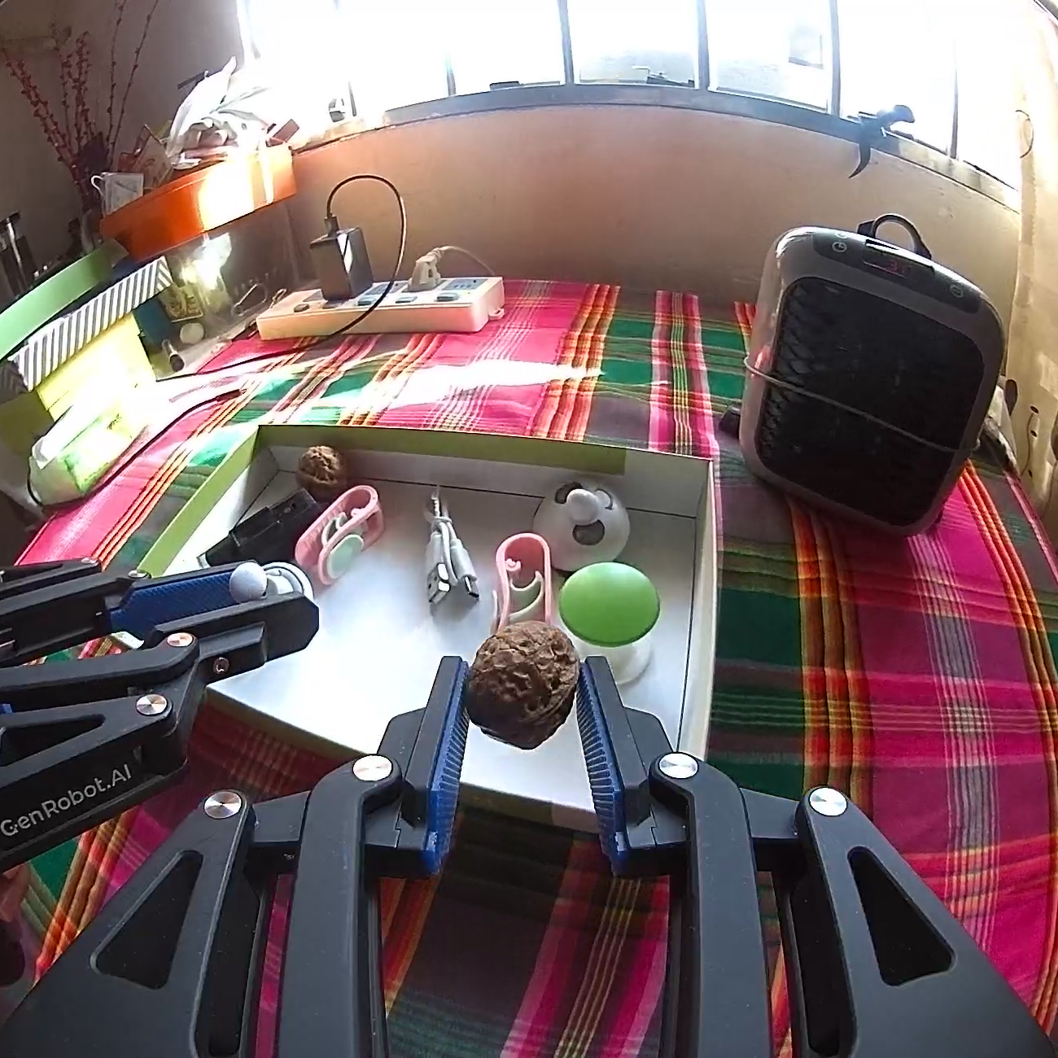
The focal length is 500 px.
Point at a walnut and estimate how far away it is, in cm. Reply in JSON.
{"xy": [523, 674], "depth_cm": 10.4}
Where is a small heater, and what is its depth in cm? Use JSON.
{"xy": [876, 351], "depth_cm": 15.1}
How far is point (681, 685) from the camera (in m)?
0.168
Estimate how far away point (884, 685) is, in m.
0.157
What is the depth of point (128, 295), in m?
0.352
